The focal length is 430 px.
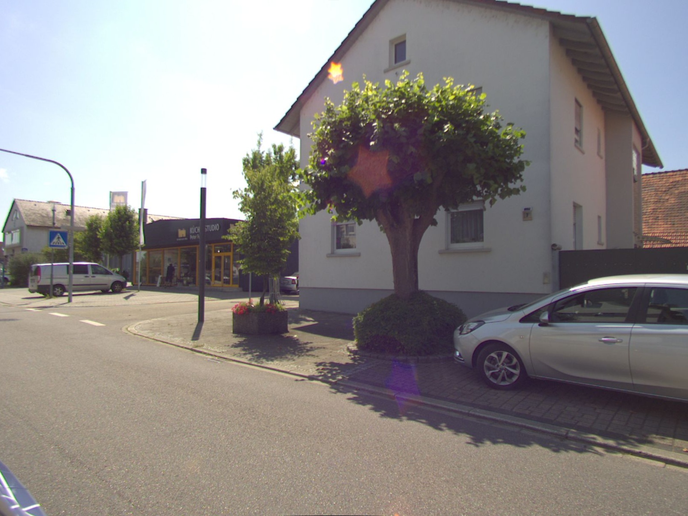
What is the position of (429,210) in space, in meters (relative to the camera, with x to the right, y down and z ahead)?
(1.60, -0.86, 8.10)

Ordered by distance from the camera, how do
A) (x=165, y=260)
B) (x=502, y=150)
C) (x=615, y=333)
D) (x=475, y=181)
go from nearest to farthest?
(x=615, y=333), (x=502, y=150), (x=475, y=181), (x=165, y=260)

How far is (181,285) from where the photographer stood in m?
30.4

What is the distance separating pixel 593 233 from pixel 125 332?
1384 cm

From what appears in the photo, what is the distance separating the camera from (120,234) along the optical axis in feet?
91.5

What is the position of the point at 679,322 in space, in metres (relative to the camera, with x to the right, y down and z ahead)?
(3.34, 0.62, 4.33)

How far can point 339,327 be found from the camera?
1135 centimetres

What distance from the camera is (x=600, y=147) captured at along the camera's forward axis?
14.6m

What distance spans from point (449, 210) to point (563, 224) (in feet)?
12.7

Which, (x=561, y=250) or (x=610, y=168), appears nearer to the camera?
(x=561, y=250)

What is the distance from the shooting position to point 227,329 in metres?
11.5

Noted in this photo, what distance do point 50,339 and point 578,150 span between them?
14189 millimetres

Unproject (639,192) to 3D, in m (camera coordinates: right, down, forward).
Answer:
(10.97, -2.36, 16.12)

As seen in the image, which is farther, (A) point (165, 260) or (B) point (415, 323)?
(A) point (165, 260)

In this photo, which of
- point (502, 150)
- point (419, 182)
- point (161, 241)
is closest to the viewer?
point (502, 150)

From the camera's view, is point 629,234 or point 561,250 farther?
point 629,234

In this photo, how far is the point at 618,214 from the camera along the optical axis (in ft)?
47.8

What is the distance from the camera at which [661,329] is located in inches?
175

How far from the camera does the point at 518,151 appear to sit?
24.3 feet

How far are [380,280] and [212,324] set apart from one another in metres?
5.15

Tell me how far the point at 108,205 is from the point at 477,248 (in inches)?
1112

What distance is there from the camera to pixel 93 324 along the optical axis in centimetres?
1258

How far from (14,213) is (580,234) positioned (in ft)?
236
